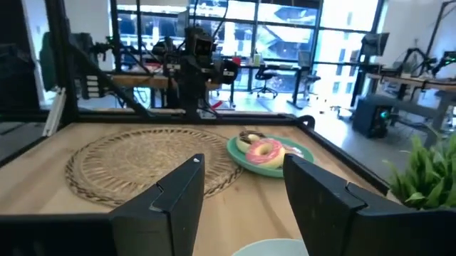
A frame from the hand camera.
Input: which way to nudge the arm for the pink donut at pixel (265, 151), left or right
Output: Looks like right.
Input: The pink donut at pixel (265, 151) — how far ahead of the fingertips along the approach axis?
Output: Still 14.1 in.
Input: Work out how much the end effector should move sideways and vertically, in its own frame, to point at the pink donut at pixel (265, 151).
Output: Move the gripper 2.8 in right and 6.7 in down.
